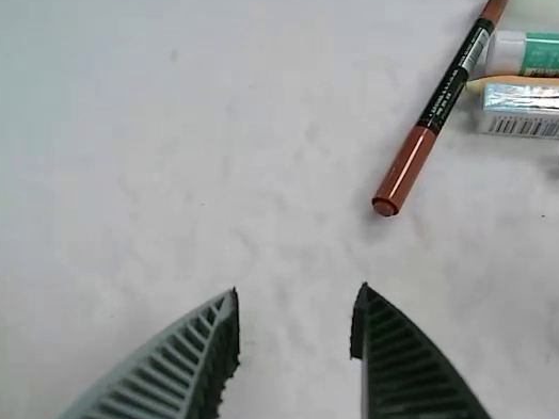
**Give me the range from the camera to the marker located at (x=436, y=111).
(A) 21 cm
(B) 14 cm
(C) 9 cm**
A

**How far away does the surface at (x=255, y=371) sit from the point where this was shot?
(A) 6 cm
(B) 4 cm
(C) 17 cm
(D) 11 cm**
C

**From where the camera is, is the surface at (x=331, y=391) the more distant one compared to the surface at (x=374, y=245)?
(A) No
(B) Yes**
A

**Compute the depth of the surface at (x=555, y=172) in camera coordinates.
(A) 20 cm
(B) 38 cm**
A

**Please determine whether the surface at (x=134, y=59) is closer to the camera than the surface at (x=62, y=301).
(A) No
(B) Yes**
A

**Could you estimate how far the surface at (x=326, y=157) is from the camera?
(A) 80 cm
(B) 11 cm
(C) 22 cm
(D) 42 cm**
C

